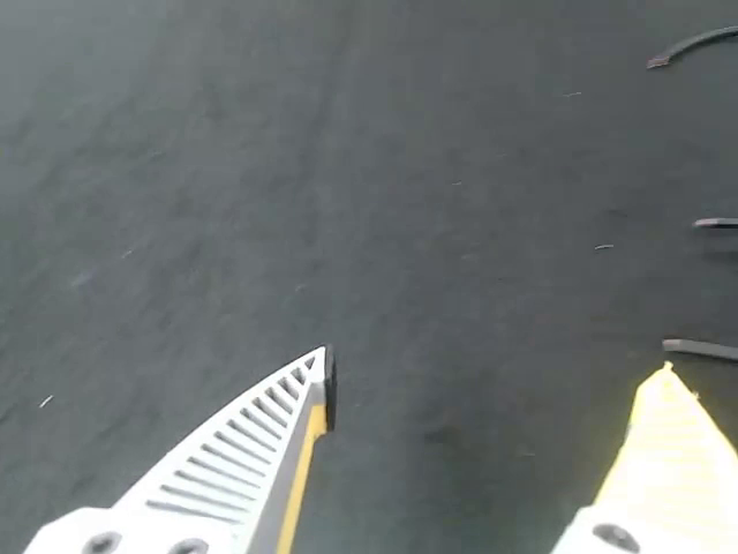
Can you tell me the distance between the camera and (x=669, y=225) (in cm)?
23.7

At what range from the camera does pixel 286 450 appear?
3.67 inches

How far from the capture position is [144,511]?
0.253 ft

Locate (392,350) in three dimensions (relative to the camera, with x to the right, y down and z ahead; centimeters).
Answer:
(1.4, 3.2, 20.9)

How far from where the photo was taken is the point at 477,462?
19.1 cm

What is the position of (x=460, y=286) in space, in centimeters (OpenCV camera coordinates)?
(4.4, 0.7, 22.2)

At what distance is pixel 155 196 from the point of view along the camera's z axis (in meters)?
0.241

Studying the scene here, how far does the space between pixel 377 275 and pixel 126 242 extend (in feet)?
0.364

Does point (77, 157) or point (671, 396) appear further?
point (77, 157)

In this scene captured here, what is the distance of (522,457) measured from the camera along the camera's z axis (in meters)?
0.192

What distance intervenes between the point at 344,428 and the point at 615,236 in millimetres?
146

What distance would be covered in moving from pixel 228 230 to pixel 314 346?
0.067 metres

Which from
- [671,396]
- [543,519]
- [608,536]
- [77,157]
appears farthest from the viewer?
[77,157]

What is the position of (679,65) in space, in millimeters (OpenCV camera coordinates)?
(174, -110, 282)

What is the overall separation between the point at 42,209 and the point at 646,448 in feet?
0.815

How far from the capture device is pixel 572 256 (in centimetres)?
22.9

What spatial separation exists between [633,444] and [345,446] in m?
0.115

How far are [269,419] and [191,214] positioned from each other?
15.8 centimetres

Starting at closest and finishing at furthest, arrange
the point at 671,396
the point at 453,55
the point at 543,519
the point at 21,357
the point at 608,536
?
the point at 608,536
the point at 671,396
the point at 543,519
the point at 21,357
the point at 453,55

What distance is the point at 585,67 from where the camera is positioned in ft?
0.920

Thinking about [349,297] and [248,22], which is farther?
[248,22]

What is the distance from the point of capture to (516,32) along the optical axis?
29.2cm
